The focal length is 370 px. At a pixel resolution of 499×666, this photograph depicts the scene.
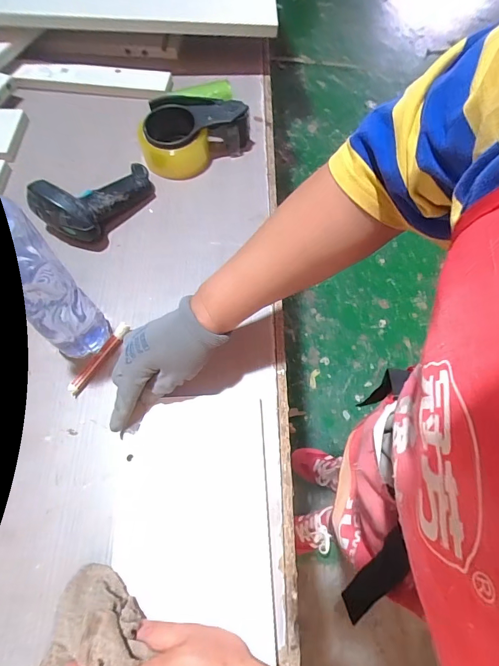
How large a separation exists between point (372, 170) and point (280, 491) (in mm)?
316

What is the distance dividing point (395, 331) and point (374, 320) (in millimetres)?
82

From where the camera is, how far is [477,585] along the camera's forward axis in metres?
0.157

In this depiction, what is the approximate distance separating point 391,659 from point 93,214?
4.177ft

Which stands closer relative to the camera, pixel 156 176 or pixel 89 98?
pixel 156 176

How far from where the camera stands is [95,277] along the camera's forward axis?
498 mm

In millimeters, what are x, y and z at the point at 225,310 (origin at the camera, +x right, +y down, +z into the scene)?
(-23, -21, 347)

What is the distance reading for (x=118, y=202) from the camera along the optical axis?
0.513 m

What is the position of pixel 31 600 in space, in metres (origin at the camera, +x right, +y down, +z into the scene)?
(-0.206, 0.251, 0.351)

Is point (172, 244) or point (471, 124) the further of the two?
point (172, 244)

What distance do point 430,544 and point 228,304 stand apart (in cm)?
23.3

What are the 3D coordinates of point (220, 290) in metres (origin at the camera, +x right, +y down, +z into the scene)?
(-0.027, -0.039, 0.346)

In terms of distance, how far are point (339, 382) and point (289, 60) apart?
1.974 metres

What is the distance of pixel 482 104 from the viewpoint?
0.200m

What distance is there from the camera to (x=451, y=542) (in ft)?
0.570

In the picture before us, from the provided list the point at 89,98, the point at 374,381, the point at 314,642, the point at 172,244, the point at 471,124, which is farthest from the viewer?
the point at 374,381

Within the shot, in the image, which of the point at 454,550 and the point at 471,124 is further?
the point at 471,124

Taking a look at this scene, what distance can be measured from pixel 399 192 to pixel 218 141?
17.51 inches

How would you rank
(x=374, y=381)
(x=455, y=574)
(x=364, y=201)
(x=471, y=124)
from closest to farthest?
(x=455, y=574) < (x=471, y=124) < (x=364, y=201) < (x=374, y=381)

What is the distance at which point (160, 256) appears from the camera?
1.697 ft

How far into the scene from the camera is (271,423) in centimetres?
42.0

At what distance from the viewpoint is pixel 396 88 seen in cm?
227.7

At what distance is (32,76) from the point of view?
62.8 cm
